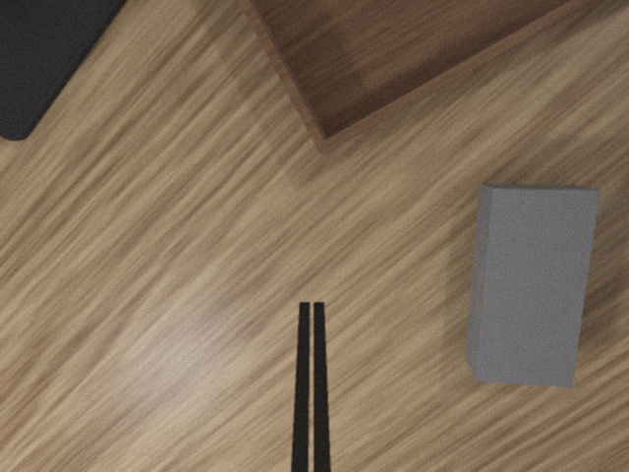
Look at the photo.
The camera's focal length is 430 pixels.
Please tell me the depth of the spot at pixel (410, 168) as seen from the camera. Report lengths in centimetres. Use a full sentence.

The spot at pixel (410, 168) has a depth from the camera of 22.2 centimetres.

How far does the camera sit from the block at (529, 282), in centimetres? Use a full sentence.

The block at (529, 282) lies at roughly 20.2 centimetres from the camera.

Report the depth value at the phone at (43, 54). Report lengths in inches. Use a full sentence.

Along the camera's viewing axis, the phone at (43, 54) is 8.9 inches out.

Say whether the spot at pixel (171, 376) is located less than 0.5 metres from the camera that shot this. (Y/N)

Y

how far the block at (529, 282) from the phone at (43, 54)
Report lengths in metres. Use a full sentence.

The estimated distance from the phone at (43, 54) to the block at (529, 282) is 0.269 metres.

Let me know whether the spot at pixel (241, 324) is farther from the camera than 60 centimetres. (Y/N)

N

